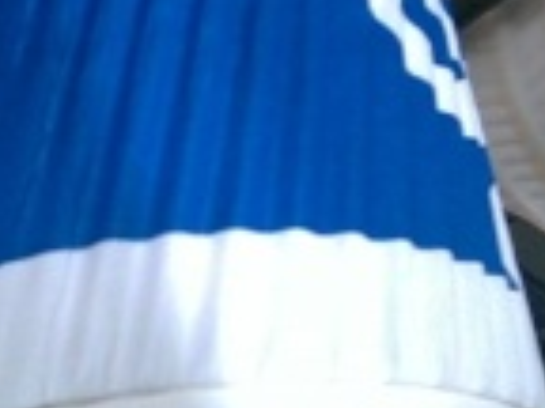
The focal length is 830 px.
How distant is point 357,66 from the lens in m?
0.064

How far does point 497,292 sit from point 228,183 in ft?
0.080

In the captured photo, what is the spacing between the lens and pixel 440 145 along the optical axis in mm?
68

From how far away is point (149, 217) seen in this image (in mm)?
55

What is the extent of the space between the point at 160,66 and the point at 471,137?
0.028 metres

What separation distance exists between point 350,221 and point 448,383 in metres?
0.013

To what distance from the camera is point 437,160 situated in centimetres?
6.7

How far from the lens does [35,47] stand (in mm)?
58

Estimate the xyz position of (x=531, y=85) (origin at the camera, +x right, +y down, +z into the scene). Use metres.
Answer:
(0.041, -0.020, 0.150)

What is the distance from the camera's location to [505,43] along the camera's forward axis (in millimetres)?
155

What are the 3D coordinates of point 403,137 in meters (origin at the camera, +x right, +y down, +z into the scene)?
(0.009, -0.005, 0.065)

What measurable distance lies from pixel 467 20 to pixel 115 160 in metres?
0.115

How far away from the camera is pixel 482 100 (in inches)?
6.42

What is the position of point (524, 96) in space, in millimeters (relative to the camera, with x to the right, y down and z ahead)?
(41, -18, 152)

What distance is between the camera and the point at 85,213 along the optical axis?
0.055 metres

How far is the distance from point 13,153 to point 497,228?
3.9 cm

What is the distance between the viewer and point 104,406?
0.172 ft
